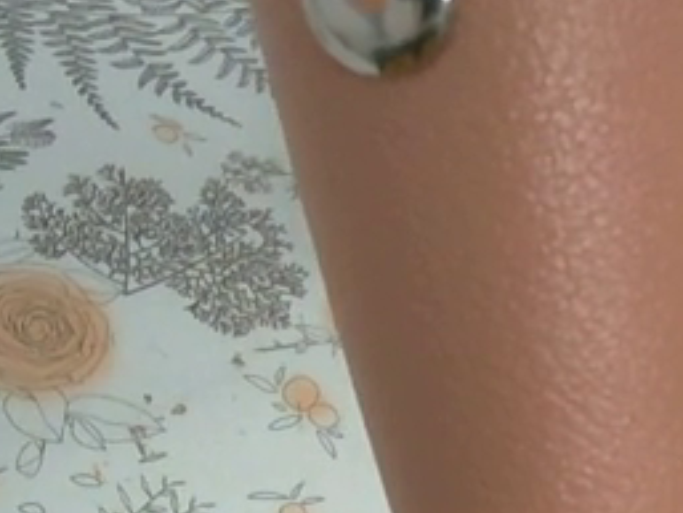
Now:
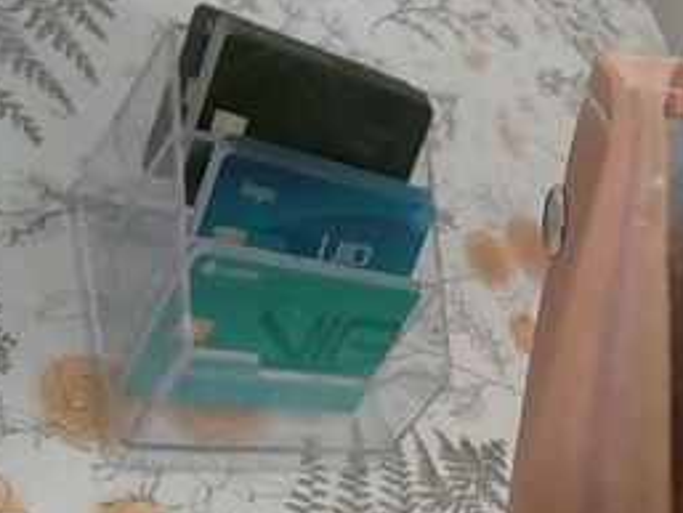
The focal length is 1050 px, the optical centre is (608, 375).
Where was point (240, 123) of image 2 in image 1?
hidden
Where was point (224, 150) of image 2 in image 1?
hidden
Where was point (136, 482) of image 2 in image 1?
hidden
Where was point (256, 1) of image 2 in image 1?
out of view
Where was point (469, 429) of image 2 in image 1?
out of view
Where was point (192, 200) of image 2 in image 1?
hidden
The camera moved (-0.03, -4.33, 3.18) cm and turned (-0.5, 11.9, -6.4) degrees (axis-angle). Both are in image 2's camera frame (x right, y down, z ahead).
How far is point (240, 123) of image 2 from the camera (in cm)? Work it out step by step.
Match in image 1: hidden, so can't triangulate
Estimated depth ≈ 32.4 cm
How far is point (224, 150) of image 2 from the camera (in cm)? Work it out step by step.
Match in image 1: hidden, so can't triangulate
Estimated depth ≈ 30.8 cm
